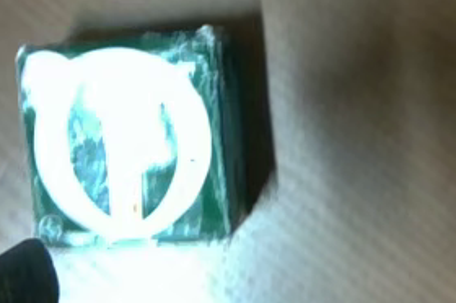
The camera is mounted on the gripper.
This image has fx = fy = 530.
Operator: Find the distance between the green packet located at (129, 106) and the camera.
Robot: It's 6.1 in away.
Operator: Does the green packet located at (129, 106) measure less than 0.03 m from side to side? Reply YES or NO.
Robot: NO
